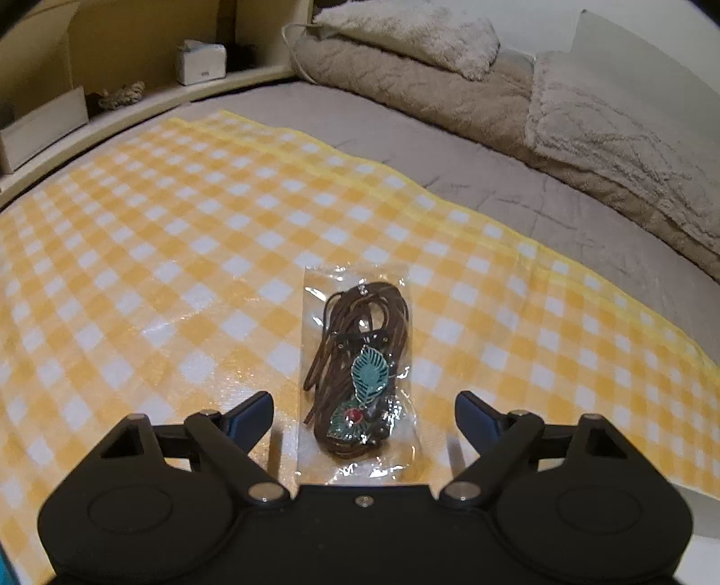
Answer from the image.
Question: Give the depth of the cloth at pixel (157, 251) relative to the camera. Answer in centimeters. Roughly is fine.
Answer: The cloth at pixel (157, 251) is at a depth of 23 centimeters.

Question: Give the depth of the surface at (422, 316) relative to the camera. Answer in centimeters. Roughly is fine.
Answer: The surface at (422, 316) is at a depth of 24 centimeters.

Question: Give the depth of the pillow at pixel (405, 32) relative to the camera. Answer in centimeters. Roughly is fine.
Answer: The pillow at pixel (405, 32) is at a depth of 48 centimeters.

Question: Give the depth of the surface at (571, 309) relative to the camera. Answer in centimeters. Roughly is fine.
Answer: The surface at (571, 309) is at a depth of 26 centimeters.

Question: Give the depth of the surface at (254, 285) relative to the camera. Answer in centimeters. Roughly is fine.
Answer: The surface at (254, 285) is at a depth of 23 centimeters.

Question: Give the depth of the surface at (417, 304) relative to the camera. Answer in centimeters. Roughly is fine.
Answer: The surface at (417, 304) is at a depth of 24 centimeters.

